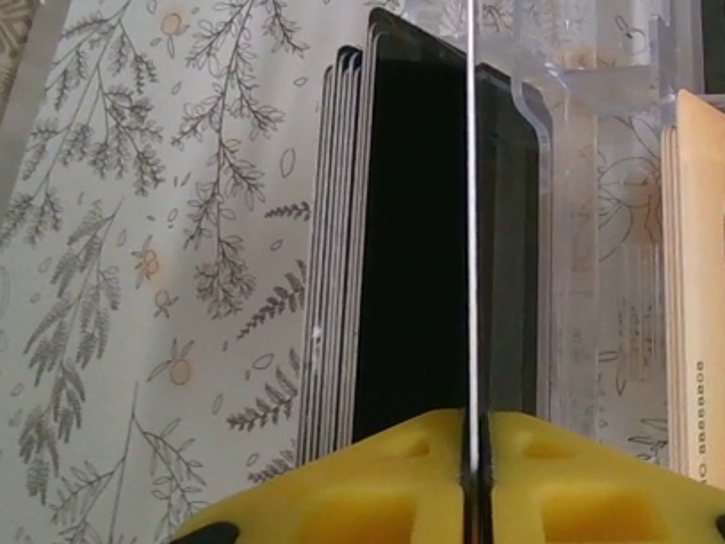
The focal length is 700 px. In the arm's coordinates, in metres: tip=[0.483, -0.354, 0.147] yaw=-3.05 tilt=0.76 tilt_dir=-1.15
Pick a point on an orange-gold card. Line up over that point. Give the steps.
Orange-gold card: pixel (713, 366)
Spot straight below the gripper: (597, 403)
Gap right in the image ≈ 0.032 m
Gap up in the image ≈ 0.010 m
Image right, in the arm's axes = (cos(yaw), sin(yaw)) = (cos(-3.05), sin(-3.05)) = (-0.996, -0.091)
Image up, in the arm's axes = (-sin(yaw), cos(yaw)) = (0.091, -0.996)
Move = gap right · image right + gap up · image up = 0.032 · (-0.996, -0.091) + 0.010 · (0.091, -0.996) = (-0.031, -0.013) m
Goal = tip + move = (0.483, -0.354) + (-0.031, -0.013) = (0.452, -0.367) m
Distance to move = √((-0.031)² + (-0.013)²) = 0.034 m
Already lined up (within 0.02 m)? 0.034 ≥ 0.02, so no
